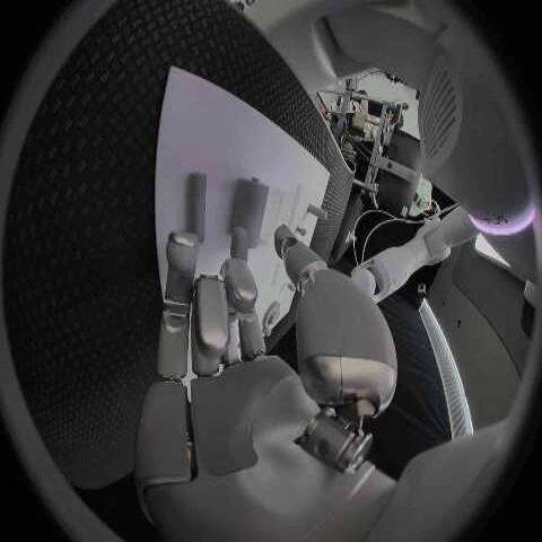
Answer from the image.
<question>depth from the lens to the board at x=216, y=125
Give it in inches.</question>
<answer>Approximately 4.2 in.</answer>
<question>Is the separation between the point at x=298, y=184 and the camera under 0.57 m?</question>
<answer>yes</answer>
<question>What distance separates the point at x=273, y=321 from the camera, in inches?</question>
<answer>Approximately 14.6 in.</answer>
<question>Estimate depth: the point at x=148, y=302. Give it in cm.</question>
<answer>Around 12.4 cm.</answer>
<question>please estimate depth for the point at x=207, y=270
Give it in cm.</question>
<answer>17.0 cm from the camera.</answer>
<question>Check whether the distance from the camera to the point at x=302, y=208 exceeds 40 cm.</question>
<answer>no</answer>
